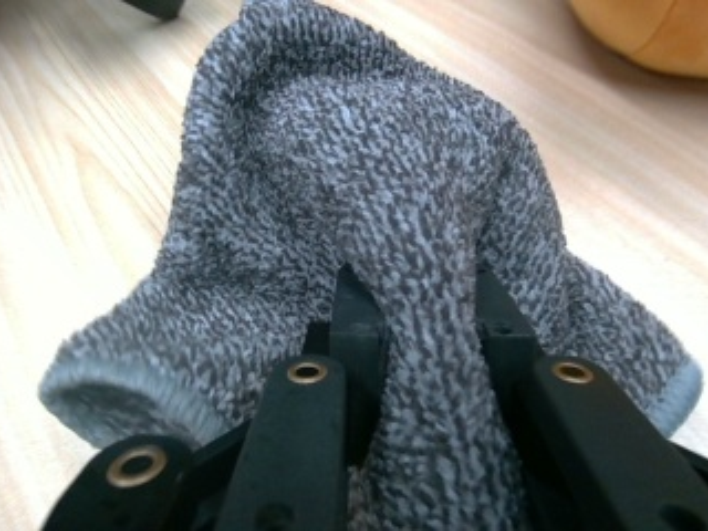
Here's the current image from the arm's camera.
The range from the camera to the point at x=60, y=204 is 16.0 centimetres.
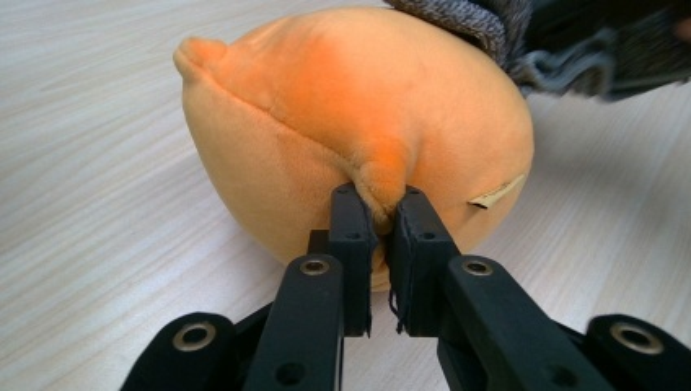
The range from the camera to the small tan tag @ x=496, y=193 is 11.4 centimetres.
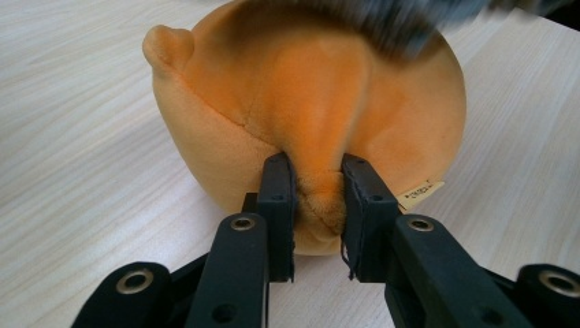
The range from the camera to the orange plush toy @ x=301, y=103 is 9.1 centimetres.
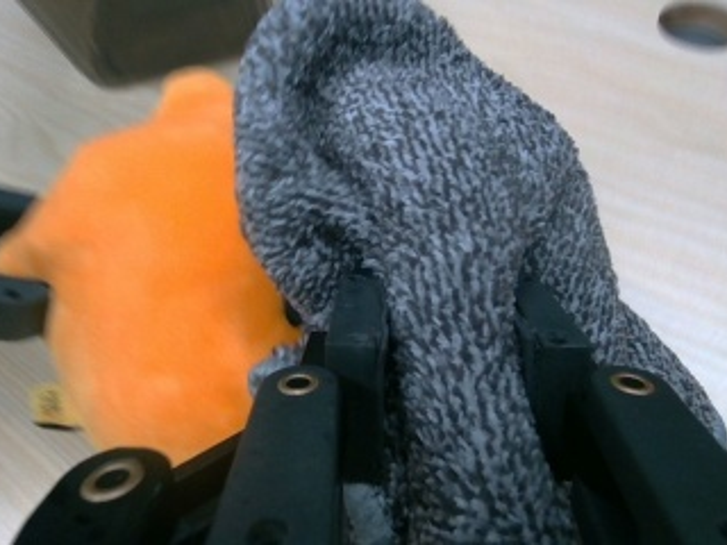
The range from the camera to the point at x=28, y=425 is 21.1 centimetres.
